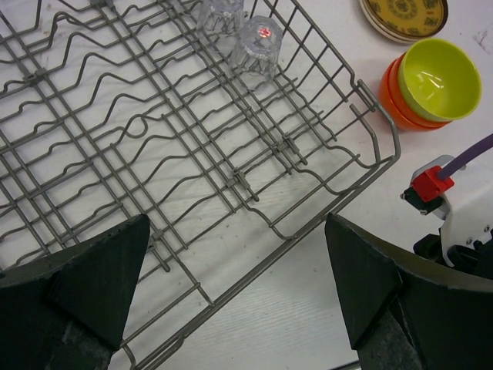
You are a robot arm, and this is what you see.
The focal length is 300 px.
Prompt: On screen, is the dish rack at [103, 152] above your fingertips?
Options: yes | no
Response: yes

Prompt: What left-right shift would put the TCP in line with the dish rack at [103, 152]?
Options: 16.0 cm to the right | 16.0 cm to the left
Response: 16.0 cm to the left

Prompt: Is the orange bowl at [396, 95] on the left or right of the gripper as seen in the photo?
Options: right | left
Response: right

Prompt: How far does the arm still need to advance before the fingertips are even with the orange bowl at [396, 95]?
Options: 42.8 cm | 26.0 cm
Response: 26.0 cm

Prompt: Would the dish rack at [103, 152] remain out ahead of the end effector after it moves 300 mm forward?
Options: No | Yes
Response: No

